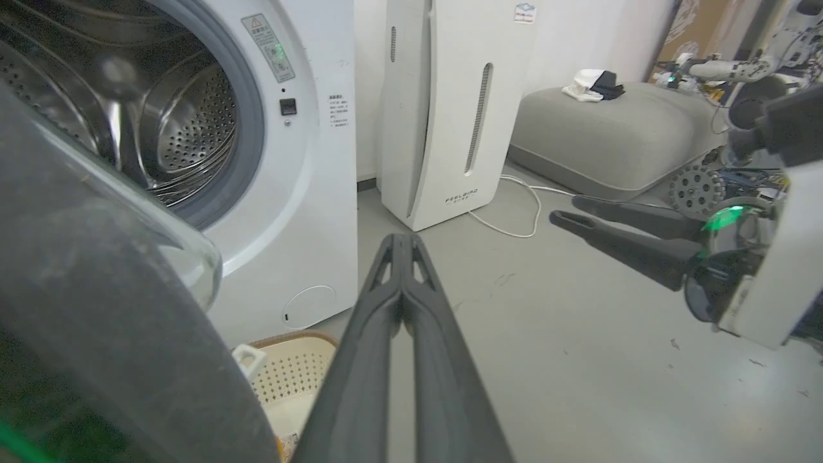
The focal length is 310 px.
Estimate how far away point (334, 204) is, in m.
0.545
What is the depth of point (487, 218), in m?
1.108
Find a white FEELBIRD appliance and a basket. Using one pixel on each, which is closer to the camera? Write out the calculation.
White FEELBIRD appliance: at (461, 40), depth ≈ 71.2 cm
Basket: at (287, 383), depth ≈ 55.2 cm
Compare the depths: 55.2 < 71.2
Closer to the camera: basket
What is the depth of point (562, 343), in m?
0.711
